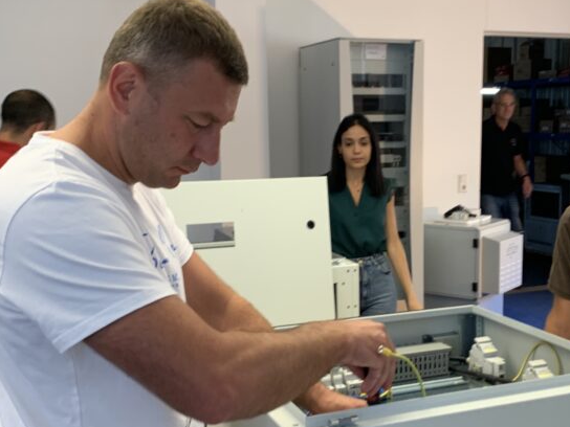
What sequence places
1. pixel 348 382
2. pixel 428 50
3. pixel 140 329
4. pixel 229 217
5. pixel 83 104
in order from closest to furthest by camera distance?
pixel 140 329, pixel 348 382, pixel 229 217, pixel 83 104, pixel 428 50

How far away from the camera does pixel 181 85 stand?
0.93m

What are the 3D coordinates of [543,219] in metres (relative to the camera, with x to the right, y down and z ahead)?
(2.46, 0.05, 7.22)

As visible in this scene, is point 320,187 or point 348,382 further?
point 320,187

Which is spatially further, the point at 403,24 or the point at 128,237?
the point at 403,24

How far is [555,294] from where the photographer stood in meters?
1.78

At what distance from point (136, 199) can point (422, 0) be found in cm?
481

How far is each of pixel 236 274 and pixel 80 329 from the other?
181 centimetres

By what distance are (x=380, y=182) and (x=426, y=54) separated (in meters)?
2.31

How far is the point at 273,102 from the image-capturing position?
17.0 feet

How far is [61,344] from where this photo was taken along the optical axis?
2.81ft

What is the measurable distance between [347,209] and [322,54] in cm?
157

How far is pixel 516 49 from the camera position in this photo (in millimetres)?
7241

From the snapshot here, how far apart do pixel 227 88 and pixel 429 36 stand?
4.83 metres

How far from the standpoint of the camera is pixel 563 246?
69.2 inches

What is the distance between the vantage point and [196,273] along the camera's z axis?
51.4 inches

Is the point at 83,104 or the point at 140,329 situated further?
the point at 83,104

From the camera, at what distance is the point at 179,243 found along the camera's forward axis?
1251 mm

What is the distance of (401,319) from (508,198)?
15.8 ft

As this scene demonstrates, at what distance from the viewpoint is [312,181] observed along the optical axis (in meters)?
2.77

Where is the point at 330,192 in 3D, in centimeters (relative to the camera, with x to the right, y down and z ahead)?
(21, -10, 352)

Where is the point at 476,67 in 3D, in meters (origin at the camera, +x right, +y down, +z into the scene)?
(1.42, -1.09, 5.69)

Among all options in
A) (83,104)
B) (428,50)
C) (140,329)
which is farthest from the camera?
(428,50)
